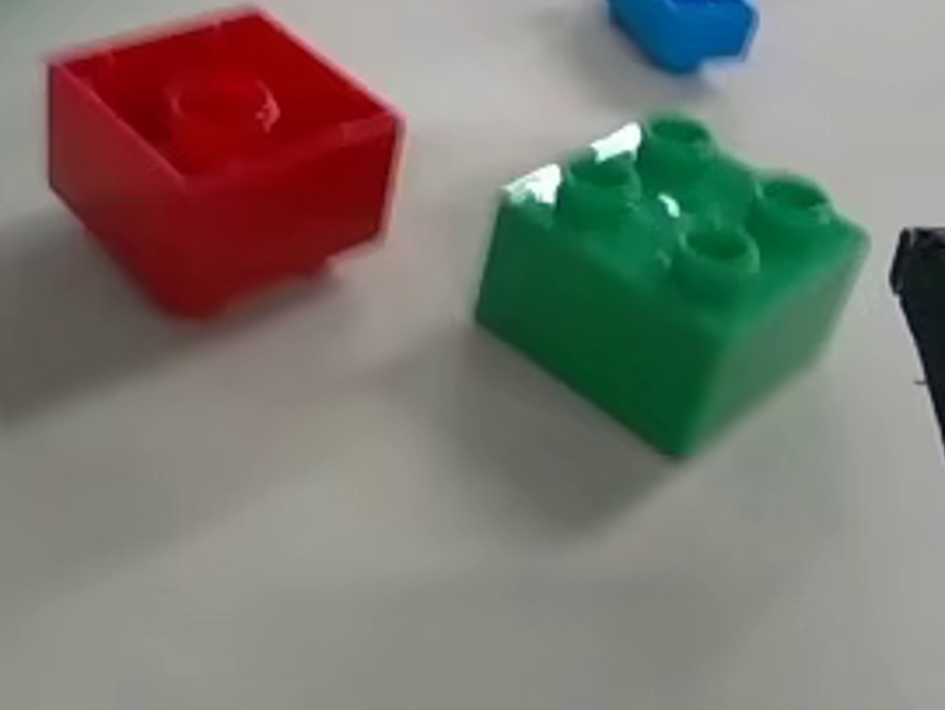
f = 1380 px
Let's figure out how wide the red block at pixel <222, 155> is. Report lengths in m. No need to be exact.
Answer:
0.04 meters
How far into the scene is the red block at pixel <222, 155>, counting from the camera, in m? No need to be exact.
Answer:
0.16 meters
